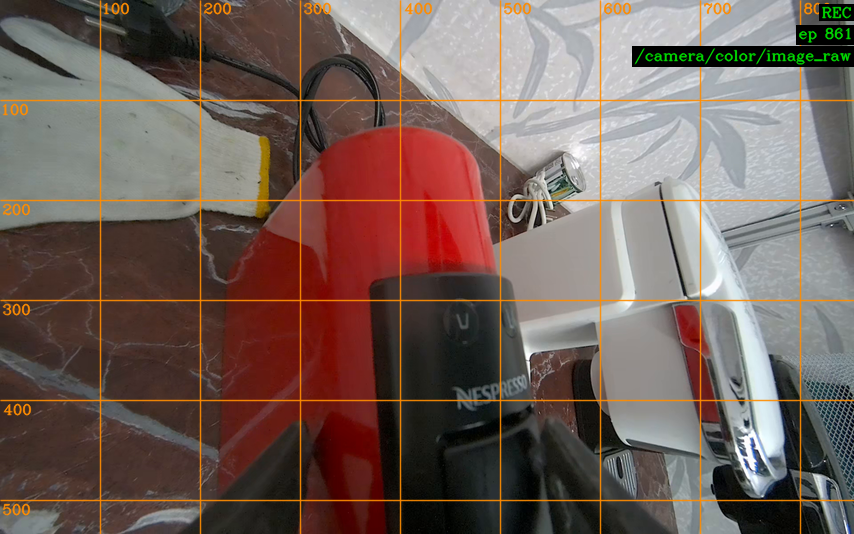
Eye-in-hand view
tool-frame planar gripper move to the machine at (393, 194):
left: 0.01 m, then up: 0.06 m
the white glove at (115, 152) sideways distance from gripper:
left: 0.21 m
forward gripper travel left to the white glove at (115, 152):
0.15 m
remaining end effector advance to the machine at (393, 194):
0.03 m
